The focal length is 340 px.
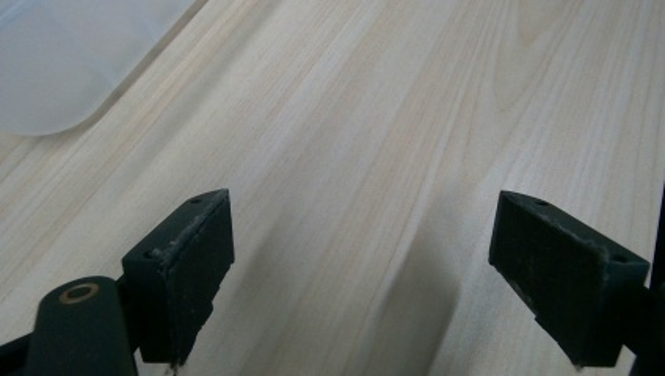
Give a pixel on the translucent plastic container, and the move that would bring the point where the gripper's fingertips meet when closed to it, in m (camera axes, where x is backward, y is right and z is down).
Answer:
(69,58), offset (0.008, -0.092, -0.048)

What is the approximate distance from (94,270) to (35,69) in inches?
2.52

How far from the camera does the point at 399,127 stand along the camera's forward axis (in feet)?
0.454

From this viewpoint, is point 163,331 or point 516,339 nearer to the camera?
point 163,331

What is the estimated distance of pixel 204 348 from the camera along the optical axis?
0.348 ft

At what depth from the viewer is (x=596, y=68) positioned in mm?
154

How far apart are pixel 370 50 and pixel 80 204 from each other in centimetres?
13.1

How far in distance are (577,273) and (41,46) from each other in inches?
5.72

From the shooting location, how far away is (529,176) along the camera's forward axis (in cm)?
13.3

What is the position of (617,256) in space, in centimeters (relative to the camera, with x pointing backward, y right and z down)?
(-6.2, 5.2, 1.2)

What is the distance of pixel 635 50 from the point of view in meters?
0.159

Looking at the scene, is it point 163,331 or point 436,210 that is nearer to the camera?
point 163,331

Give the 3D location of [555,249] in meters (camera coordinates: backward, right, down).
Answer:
(-0.072, 0.048, 0.013)

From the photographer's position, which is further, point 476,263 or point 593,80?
point 593,80

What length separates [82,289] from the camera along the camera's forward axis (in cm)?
6.1

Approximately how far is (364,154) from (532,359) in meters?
0.090

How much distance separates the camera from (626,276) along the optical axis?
0.060 metres

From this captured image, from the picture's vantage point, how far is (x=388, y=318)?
0.112 meters
